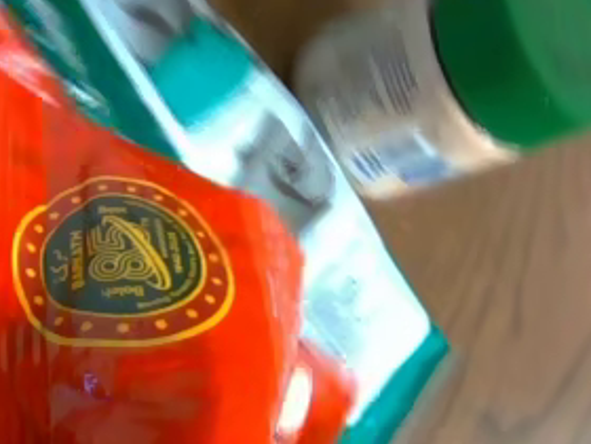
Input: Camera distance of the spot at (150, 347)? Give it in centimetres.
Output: 7 centimetres.
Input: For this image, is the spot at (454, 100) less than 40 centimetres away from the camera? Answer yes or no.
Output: Yes.
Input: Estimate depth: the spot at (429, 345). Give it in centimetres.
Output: 26 centimetres.
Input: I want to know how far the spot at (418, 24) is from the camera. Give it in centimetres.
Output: 21 centimetres.
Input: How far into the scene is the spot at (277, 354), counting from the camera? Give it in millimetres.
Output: 83 millimetres.
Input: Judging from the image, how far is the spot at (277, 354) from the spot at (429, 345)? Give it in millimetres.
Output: 184 millimetres.
